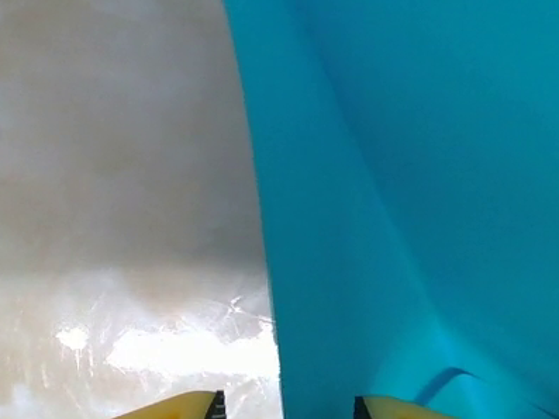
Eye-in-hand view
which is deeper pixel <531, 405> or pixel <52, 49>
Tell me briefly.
Of pixel <531, 405> and pixel <52, 49>, the one with the larger depth is pixel <531, 405>.

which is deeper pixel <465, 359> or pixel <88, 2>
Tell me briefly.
Of pixel <465, 359> and pixel <88, 2>, the one with the larger depth is pixel <465, 359>.

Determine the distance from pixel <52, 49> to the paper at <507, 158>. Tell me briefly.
The real-world distance between pixel <52, 49> and the paper at <507, 158> is approximately 3.9 inches.

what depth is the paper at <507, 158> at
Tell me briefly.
Seen from the camera, the paper at <507, 158> lies at a depth of 4.8 inches.

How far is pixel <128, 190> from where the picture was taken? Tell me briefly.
The distance from the camera to pixel <128, 190> is 4.7 inches.

